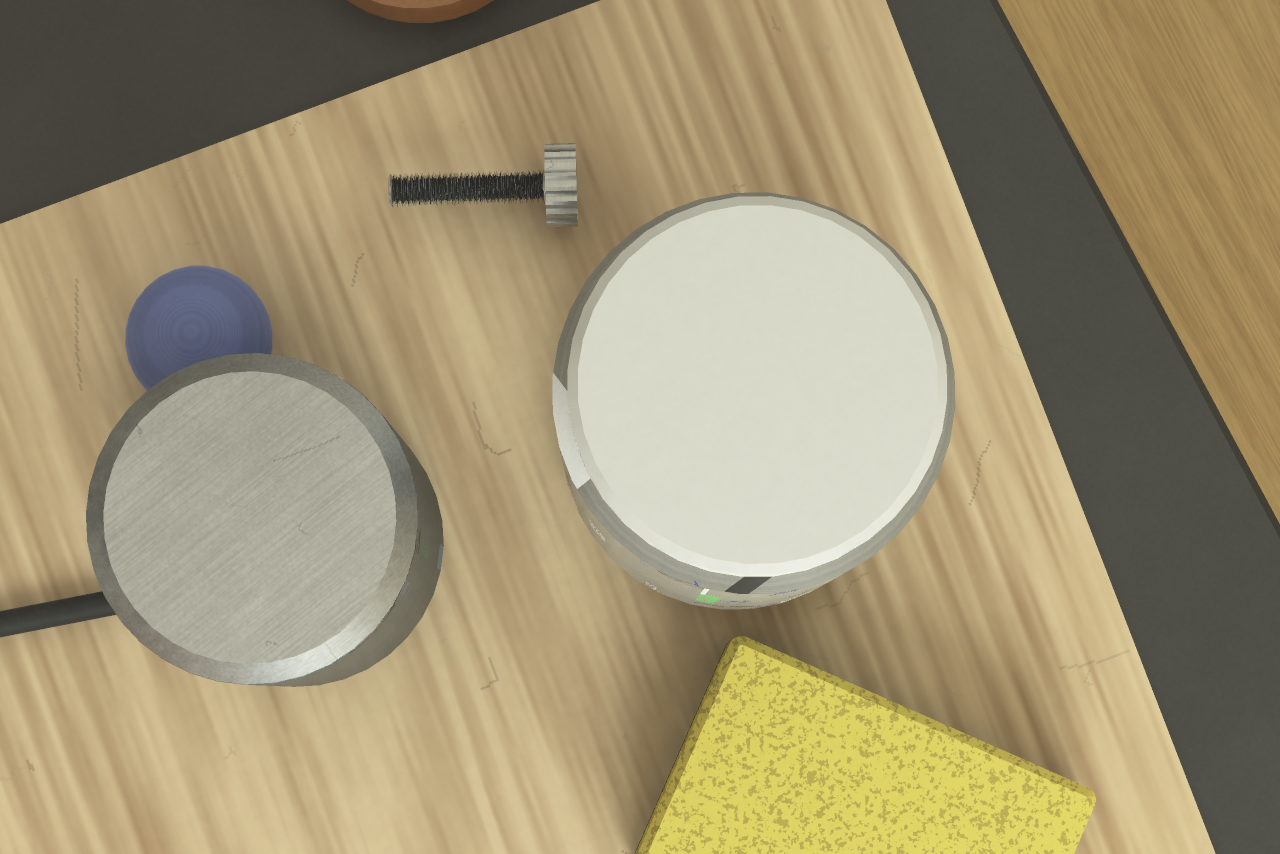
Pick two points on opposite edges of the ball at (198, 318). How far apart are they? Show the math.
True span ≈ 3.1 cm
Endpoints: (125, 340), (260, 300)
Span in pixels = √((260 − 125)² + (340 − 300)²) = 141 px
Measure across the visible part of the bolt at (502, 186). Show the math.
True span ≈ 4.3 cm
Endpoints: (389, 191), (576, 184)
Span in pixels = √((576 − 389)² + (191 − 184)²) = 187 px
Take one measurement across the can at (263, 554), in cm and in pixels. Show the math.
True span ≈ 6.6 cm
Endpoints: (258, 684), (271, 354)
Span in pixels = √((271 − 258)² + (684 − 354)²) = 330 px
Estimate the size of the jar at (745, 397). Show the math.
True span ≈ 8.0 cm
Endpoints: (574, 500), (925, 290)
Span in pixels = √((925 − 574)² + (500 − 290)²) = 409 px
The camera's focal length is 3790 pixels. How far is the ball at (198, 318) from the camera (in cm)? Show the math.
Distance = focal length × true span ÷ span in pixels = 3790 × 3.1 ÷ 141 = 83.3 cm
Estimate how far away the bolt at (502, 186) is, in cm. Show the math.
Distance = focal length × true span ÷ span in pixels = 3790 × 4.3 ÷ 187 = 87.1 cm
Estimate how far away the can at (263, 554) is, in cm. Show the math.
Distance = focal length × true span ÷ span in pixels = 3790 × 6.6 ÷ 330 = 75.8 cm
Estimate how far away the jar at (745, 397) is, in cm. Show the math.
Distance = focal length × true span ÷ span in pixels = 3790 × 8.0 ÷ 409 = 74.1 cm
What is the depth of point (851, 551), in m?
0.74
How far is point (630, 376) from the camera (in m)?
0.72
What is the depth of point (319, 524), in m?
0.75
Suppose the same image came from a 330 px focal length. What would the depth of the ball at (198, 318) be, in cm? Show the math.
Distance = focal length × true span ÷ span in pixels = 330 × 3.1 ÷ 141 = 7.3 cm
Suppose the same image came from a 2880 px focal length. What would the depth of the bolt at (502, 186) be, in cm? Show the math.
Distance = focal length × true span ÷ span in pixels = 2880 × 4.3 ÷ 187 = 66.2 cm
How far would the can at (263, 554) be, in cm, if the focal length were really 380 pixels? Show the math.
Distance = focal length × true span ÷ span in pixels = 380 × 6.6 ÷ 330 = 7.6 cm
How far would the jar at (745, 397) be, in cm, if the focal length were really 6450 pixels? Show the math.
Distance = focal length × true span ÷ span in pixels = 6450 × 8.0 ÷ 409 = 126.2 cm
